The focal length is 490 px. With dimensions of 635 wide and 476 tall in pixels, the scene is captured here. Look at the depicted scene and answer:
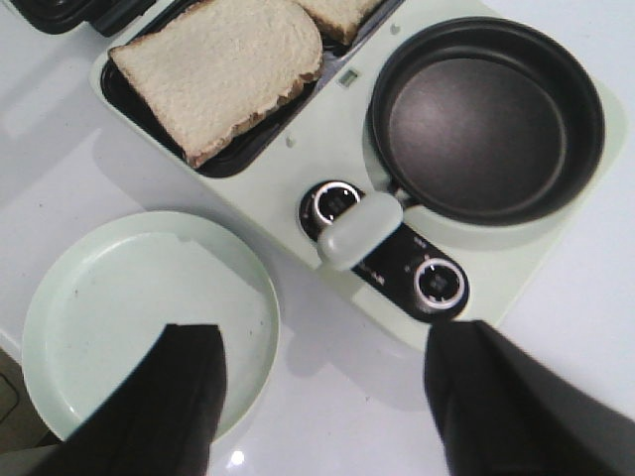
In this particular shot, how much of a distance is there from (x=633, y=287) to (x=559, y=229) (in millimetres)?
111

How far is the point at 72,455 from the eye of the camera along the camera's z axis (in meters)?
0.074

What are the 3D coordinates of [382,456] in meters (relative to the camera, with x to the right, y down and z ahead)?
(0.050, 0.169, 0.360)

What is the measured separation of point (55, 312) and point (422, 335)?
27.3 cm

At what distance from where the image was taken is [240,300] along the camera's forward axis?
381 millimetres

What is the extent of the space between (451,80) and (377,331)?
204 millimetres

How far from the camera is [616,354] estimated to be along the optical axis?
385 millimetres

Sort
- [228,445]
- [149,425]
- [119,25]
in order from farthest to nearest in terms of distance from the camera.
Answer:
[119,25] > [228,445] > [149,425]

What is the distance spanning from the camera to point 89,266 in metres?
0.386

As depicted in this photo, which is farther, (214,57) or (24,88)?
(24,88)

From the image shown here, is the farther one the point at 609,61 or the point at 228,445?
the point at 609,61

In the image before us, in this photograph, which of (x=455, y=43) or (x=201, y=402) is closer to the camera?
(x=201, y=402)

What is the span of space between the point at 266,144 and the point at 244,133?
0.019m

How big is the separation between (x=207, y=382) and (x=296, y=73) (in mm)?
297

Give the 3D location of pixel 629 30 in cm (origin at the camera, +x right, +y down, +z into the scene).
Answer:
(30.0, -18.7, 46.8)

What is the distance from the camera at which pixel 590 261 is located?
407mm

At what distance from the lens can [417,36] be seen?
0.365m

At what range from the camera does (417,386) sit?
37.5cm

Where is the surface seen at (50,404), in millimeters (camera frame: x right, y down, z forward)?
(-188, 126, 351)

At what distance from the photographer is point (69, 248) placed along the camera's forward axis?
1.221 ft

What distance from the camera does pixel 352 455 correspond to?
359 mm

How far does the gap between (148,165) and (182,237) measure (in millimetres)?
73

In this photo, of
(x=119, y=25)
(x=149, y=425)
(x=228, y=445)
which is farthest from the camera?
(x=119, y=25)
